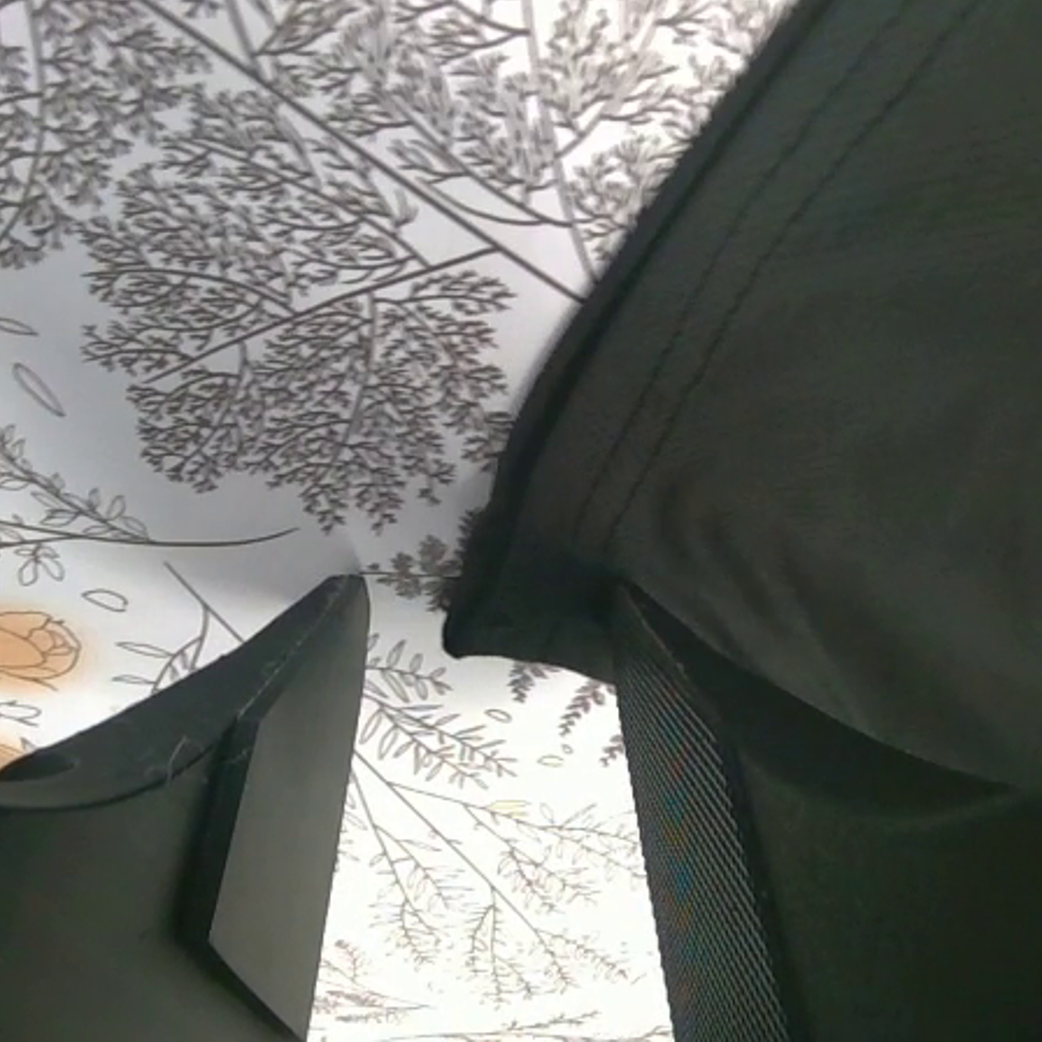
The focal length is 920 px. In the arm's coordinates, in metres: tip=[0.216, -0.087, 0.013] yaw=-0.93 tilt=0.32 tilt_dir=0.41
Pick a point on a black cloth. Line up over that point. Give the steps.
Black cloth: pixel (891, 403)
Where the gripper would land: (480, 600)
Offset right in the image ≈ 0.061 m
Offset up in the image ≈ 0.035 m
Image right, in the arm's axes = (cos(yaw), sin(yaw)) = (cos(-0.93), sin(-0.93)) = (0.598, -0.802)
Image up, in the arm's axes = (-sin(yaw), cos(yaw)) = (0.802, 0.598)
Move = offset right × image right + offset up × image up = 0.061 × (0.598, -0.802) + 0.035 × (0.802, 0.598) = (0.065, -0.028) m
New position = tip + move = (0.216, -0.087) + (0.065, -0.028) = (0.281, -0.115) m
Distance to move = √(0.065² + (-0.028)²) = 0.071 m
Already lined up (within 0.02 m)? 0.071 ≥ 0.02, so no
